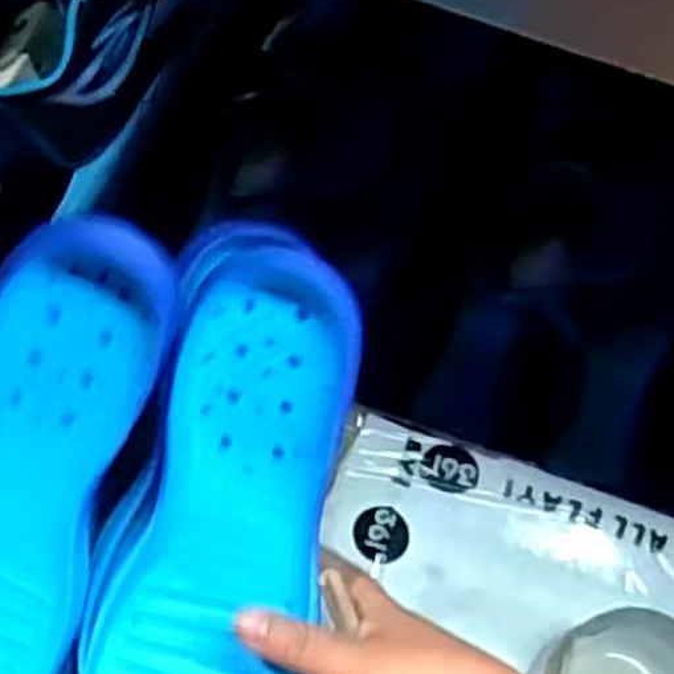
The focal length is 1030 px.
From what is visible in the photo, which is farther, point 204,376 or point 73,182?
point 73,182

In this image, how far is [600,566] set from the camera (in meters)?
0.588

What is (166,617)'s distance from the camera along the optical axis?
43.9cm

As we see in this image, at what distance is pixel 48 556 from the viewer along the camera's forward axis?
1.435 ft

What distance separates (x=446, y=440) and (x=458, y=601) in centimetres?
9.7

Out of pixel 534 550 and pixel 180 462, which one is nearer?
pixel 180 462

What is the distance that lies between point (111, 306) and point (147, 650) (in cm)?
15.2

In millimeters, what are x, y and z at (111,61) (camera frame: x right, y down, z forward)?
(-164, -199, 753)

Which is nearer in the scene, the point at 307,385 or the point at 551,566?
the point at 307,385

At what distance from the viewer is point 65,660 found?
446mm

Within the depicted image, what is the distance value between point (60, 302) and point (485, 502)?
11.28 inches

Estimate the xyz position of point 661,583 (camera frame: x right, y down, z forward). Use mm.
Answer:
(181, 139, 588)

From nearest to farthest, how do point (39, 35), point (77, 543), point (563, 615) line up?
point (77, 543) < point (563, 615) < point (39, 35)

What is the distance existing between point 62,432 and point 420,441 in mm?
248

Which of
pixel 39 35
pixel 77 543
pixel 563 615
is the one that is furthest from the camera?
pixel 39 35

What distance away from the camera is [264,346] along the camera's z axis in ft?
1.451

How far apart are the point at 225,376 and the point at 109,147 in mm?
364

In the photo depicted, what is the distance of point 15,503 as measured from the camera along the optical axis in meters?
0.433

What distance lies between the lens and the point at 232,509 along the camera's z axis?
441 millimetres

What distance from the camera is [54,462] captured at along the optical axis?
43.1 centimetres

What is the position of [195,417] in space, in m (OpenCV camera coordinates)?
(-0.061, 0.035, 0.437)

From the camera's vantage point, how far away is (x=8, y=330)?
16.29 inches

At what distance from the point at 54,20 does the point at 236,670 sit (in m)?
0.492
